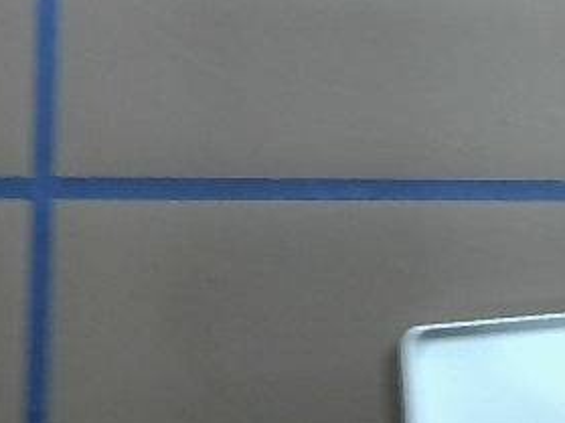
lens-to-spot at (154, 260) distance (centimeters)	41.1
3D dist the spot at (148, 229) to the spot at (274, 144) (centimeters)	6.7
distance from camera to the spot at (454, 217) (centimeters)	42.7
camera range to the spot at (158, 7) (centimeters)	41.4
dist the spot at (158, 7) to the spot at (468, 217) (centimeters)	16.8
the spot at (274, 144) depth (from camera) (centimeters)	41.8
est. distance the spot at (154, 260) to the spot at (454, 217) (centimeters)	13.6
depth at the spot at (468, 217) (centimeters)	42.8
